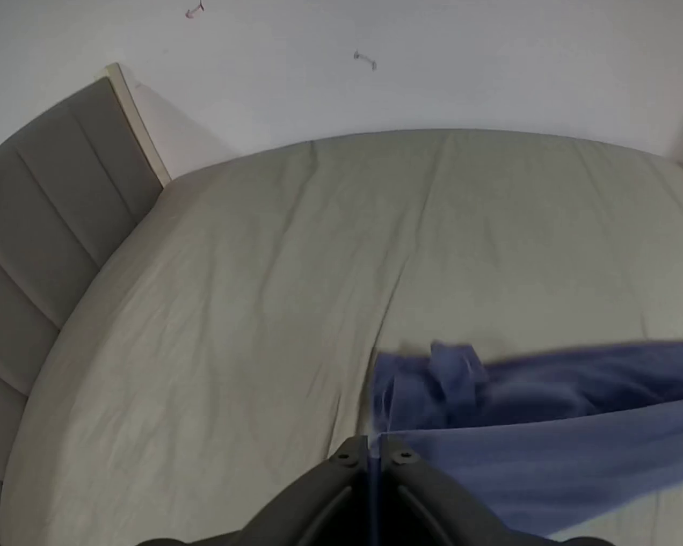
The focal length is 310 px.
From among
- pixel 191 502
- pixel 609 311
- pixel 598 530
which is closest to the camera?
pixel 598 530

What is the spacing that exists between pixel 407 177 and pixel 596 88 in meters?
0.523

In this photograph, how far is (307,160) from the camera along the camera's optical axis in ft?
1.920

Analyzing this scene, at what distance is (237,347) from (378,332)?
140mm

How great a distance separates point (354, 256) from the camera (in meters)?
0.345

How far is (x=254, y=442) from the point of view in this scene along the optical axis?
0.708ft

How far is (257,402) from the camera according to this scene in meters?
0.242

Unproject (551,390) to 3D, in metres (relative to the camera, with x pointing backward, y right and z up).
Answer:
(-0.170, 0.149, -0.080)

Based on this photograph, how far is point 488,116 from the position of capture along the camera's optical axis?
56.7cm

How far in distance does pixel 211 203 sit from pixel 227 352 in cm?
36.3

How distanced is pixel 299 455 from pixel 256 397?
0.068 m

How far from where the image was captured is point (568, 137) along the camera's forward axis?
0.524m

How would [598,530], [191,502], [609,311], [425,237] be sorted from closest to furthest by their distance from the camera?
1. [598,530]
2. [191,502]
3. [609,311]
4. [425,237]

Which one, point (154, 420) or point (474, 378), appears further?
point (154, 420)

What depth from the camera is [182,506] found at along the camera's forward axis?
0.183 m

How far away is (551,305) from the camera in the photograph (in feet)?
0.804

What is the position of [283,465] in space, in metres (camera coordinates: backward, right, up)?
(-0.198, -0.047, -0.144)

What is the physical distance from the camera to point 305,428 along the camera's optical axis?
0.217m

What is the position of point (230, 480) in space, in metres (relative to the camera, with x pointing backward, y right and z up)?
(-0.195, -0.093, -0.161)

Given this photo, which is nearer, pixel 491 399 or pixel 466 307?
pixel 491 399

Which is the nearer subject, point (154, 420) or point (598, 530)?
point (598, 530)

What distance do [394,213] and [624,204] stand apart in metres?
0.374

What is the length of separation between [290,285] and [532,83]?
63.4 cm
